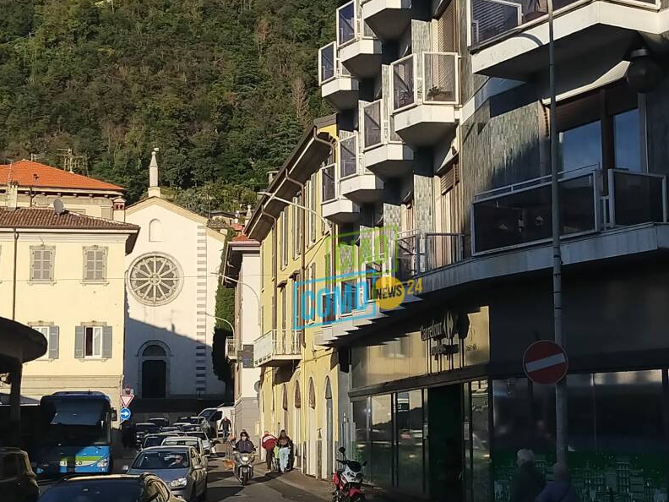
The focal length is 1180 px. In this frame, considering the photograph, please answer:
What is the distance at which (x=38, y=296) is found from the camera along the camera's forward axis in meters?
63.9

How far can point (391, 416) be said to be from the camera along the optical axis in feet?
93.5

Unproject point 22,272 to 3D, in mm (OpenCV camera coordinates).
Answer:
(-16835, 1167, 64227)

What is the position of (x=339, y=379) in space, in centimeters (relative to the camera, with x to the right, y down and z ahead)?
(16, 376, 3471)

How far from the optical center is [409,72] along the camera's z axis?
23809 millimetres

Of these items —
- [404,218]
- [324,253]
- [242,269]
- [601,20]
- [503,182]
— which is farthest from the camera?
[242,269]

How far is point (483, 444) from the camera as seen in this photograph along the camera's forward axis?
2138 centimetres

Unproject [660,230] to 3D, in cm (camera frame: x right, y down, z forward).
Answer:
(449, -29, 1620)

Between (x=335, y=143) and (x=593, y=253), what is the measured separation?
1962 cm

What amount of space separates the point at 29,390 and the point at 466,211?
4588 centimetres

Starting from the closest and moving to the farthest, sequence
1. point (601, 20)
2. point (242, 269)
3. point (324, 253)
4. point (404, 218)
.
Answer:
point (601, 20) < point (404, 218) < point (324, 253) < point (242, 269)

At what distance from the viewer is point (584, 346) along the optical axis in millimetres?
18659

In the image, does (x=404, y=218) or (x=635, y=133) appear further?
(x=404, y=218)

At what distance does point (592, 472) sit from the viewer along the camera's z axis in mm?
18302

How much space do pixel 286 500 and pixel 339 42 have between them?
38.6 ft

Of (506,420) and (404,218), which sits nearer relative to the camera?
(506,420)

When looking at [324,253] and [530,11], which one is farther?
[324,253]

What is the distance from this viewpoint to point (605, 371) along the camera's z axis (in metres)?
18.2

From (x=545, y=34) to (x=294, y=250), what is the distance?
90.8ft

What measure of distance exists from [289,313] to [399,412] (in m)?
19.0

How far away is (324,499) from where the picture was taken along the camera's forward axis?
3053 cm

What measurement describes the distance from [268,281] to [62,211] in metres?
19.0

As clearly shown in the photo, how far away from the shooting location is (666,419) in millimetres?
17010
